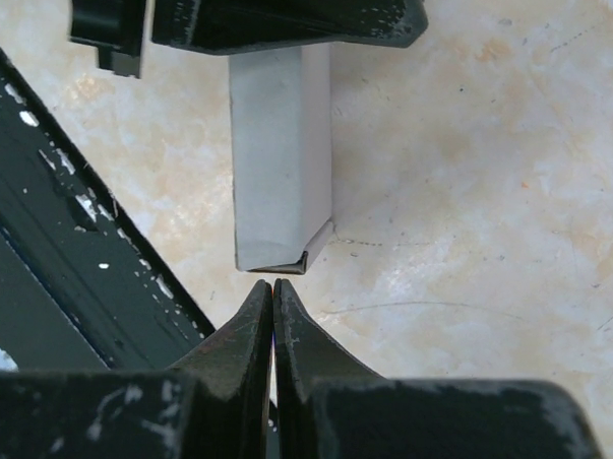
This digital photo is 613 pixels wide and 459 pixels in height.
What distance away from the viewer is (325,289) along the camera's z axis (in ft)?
0.819

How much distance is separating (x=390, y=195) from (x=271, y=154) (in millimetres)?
103

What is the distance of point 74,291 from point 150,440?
26.5 cm

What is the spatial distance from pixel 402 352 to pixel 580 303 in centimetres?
9.8

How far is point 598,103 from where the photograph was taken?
0.719 feet

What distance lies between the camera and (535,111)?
0.729ft

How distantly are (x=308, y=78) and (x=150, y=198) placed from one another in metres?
0.132

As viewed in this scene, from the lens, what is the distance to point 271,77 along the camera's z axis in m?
0.146

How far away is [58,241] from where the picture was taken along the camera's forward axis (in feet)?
0.838

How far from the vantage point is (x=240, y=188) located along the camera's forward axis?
0.502ft

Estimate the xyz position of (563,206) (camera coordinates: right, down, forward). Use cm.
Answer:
(13.1, -1.2, 23.0)

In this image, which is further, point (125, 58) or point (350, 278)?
point (350, 278)

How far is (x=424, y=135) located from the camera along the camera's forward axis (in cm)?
22.9

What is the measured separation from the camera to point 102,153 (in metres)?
0.246

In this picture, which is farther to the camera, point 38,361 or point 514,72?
point 38,361

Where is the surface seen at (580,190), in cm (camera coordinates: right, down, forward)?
(13.9, -2.0, 22.8)

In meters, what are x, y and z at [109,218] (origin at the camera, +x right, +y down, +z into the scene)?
(-0.116, -0.006, 0.252)

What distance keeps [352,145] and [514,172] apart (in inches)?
3.30

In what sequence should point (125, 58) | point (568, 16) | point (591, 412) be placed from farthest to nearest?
1. point (591, 412)
2. point (568, 16)
3. point (125, 58)

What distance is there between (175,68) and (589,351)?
0.890 feet

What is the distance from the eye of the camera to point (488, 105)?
223 millimetres

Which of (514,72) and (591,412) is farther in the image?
(591,412)

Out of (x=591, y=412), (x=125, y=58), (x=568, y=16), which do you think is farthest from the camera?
(x=591, y=412)
